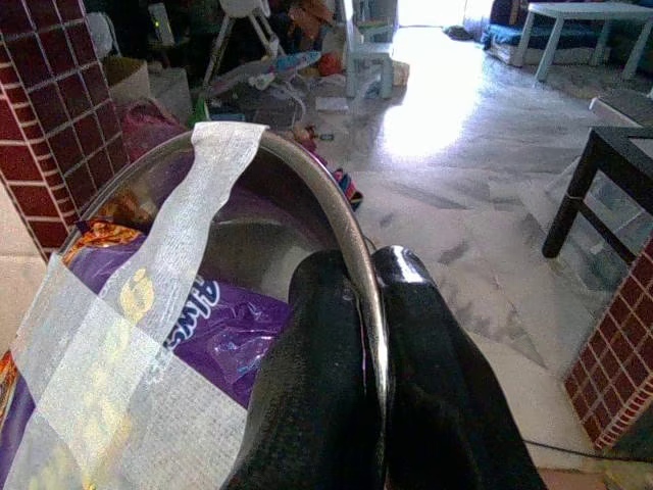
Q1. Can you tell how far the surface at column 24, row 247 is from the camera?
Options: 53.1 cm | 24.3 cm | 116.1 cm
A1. 53.1 cm

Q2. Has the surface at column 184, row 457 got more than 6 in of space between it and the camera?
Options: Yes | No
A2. No

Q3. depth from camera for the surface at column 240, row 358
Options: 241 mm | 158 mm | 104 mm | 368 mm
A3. 104 mm

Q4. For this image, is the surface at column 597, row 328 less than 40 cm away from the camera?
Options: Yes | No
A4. No

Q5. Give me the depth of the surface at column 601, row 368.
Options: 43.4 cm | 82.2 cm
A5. 82.2 cm

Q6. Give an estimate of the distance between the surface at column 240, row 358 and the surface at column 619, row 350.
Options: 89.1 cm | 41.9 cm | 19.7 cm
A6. 89.1 cm

